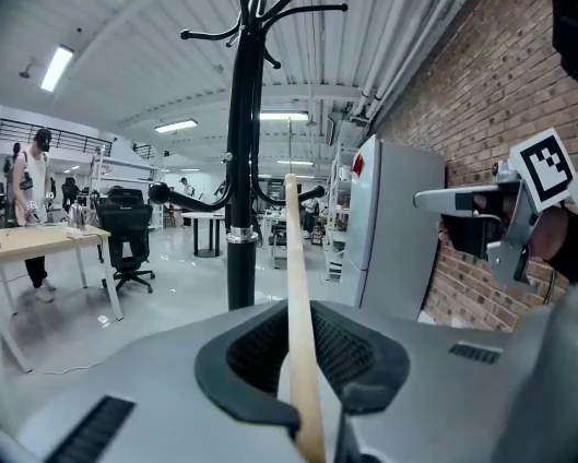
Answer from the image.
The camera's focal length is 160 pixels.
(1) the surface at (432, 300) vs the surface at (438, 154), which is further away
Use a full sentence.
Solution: Measured from the camera, the farther of the surface at (432, 300) and the surface at (438, 154) is the surface at (432, 300).
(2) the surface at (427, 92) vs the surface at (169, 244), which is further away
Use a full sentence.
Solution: Measured from the camera, the farther of the surface at (427, 92) and the surface at (169, 244) is the surface at (169, 244).
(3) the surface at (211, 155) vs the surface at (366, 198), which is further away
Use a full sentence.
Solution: Measured from the camera, the farther of the surface at (211, 155) and the surface at (366, 198) is the surface at (211, 155).
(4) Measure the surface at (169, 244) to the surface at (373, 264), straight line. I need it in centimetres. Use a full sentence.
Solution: The surface at (169, 244) and the surface at (373, 264) are 364.2cm apart.
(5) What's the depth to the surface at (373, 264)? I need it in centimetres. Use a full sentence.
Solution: Measured from the camera, the surface at (373, 264) is 94.8cm away.
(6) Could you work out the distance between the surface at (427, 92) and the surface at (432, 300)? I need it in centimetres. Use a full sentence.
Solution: The distance from the surface at (427, 92) to the surface at (432, 300) is 177.6cm.
